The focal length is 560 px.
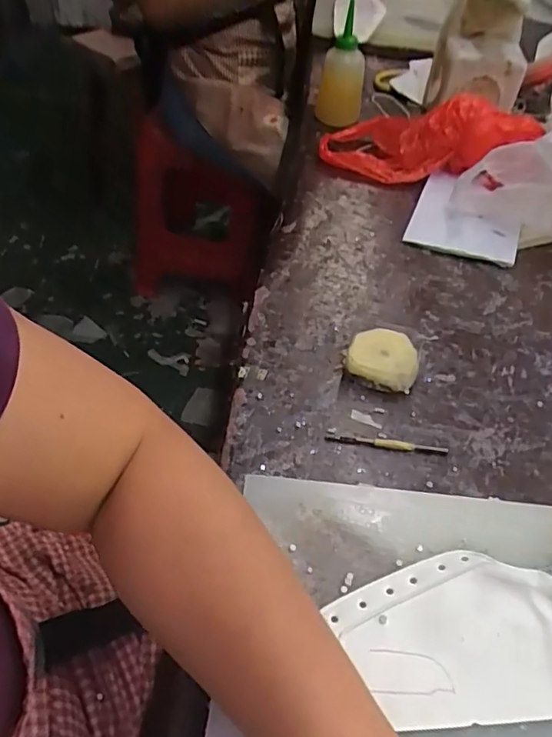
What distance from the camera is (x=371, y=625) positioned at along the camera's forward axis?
31.4cm

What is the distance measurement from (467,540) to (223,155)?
1.114 meters

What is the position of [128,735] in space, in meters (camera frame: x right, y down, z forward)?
(-0.111, 0.276, 0.419)

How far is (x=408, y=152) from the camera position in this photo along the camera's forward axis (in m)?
0.753

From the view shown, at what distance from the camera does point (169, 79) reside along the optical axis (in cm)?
124.1

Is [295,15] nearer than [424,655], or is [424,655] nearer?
[424,655]

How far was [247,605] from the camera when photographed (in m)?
0.250

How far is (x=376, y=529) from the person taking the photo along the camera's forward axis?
1.179 feet

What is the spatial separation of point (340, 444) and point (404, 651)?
0.179 meters

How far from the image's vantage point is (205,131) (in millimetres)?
1227

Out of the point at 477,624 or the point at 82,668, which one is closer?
the point at 477,624

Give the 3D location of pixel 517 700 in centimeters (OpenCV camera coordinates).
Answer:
(12.5, 17.2, 29.0)

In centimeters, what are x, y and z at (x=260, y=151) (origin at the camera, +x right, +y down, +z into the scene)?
(-3.3, -45.7, 117.7)

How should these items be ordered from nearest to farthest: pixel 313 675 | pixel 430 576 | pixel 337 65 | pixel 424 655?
pixel 313 675, pixel 424 655, pixel 430 576, pixel 337 65

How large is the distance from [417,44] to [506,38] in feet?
0.985

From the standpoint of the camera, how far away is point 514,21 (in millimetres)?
746

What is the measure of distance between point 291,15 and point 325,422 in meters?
1.125

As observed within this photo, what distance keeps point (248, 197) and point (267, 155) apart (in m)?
0.167

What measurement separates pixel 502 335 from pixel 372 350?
0.155 meters

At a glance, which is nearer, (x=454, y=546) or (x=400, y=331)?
(x=454, y=546)

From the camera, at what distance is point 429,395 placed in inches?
19.69

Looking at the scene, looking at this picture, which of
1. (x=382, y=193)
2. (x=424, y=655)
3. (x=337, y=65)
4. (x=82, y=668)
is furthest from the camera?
(x=337, y=65)

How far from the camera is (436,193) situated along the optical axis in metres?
0.715
